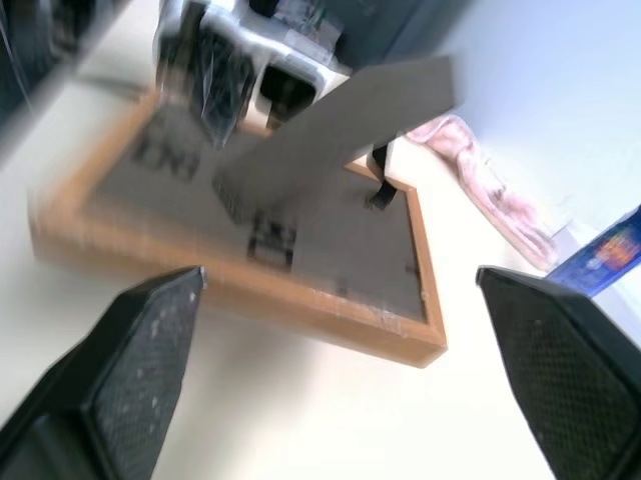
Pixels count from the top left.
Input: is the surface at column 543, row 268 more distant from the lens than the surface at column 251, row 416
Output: Yes
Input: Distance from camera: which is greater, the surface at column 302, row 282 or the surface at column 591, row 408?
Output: The surface at column 302, row 282
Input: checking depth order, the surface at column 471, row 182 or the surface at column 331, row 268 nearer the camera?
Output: The surface at column 331, row 268
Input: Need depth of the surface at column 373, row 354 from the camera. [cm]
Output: 18 cm
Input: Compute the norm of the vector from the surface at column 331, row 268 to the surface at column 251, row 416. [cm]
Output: 9 cm
